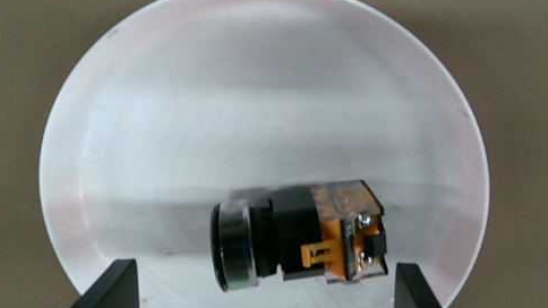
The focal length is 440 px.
How much farther forward along the approach axis is the plate @ (262, 90) than the fingertips (cm)?

2.8 cm

In the end effector's frame, what displacement reaches the switch @ (297, 246) (cm)?

1.0 cm to the right, 1.0 cm up and 0.3 cm forward

Relative to the gripper, how far over to the left or right is the plate @ (262, 90) (cm)?

0.4 cm to the left

Hand frame: the plate @ (262, 90)'s up/down offset from the tool axis (cm)?

6.7 cm up

